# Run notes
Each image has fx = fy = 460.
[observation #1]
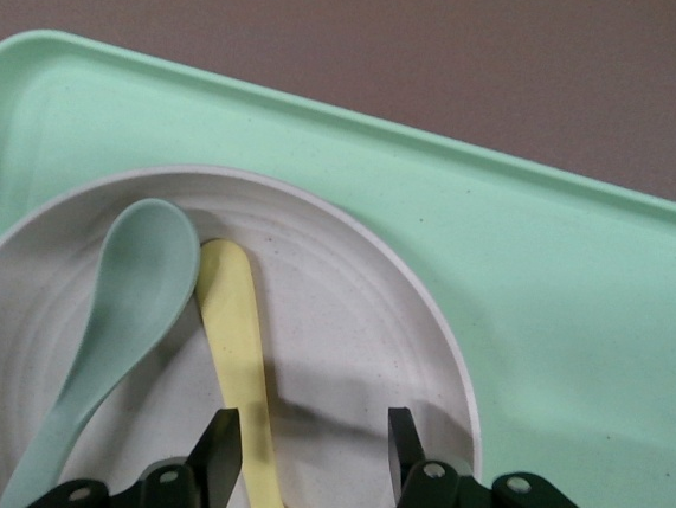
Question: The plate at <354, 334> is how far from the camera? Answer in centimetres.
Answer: 17.5 centimeters.

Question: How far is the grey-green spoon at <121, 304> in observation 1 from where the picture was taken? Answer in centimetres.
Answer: 16.3 centimeters.

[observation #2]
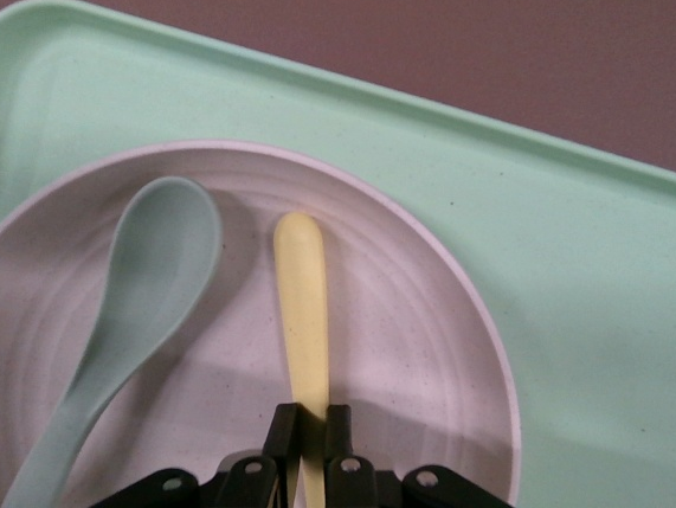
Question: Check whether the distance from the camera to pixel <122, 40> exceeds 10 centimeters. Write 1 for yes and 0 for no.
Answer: 1

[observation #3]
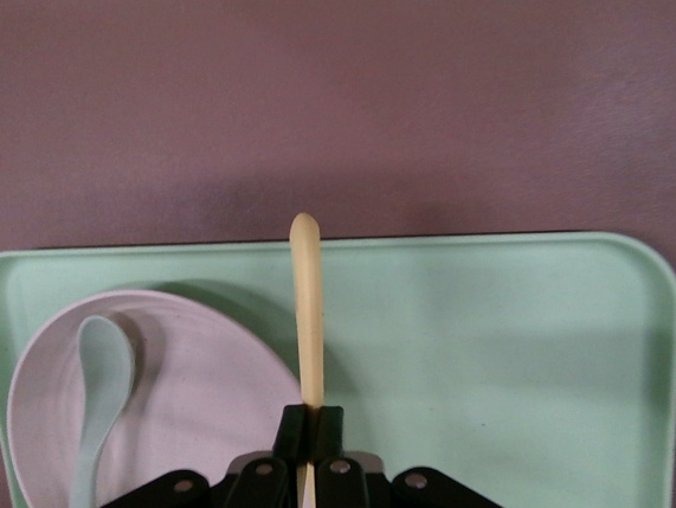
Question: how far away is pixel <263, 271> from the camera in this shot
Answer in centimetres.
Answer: 24.1 centimeters.

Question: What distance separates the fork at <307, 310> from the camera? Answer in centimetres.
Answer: 15.2 centimeters.

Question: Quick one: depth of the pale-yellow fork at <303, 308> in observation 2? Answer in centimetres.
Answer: 16.0 centimeters.

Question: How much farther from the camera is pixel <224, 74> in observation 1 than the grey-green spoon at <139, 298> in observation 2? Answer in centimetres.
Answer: 2.5 centimeters.

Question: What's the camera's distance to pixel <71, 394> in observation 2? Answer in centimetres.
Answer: 15.5 centimeters.

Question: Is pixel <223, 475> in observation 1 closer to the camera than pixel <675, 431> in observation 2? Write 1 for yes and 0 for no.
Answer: 1

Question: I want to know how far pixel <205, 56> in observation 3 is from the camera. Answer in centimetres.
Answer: 23.3 centimeters.

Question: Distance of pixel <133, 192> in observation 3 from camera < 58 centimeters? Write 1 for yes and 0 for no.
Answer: 1

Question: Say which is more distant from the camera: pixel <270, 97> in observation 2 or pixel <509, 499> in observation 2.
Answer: Pixel <270, 97> in observation 2.

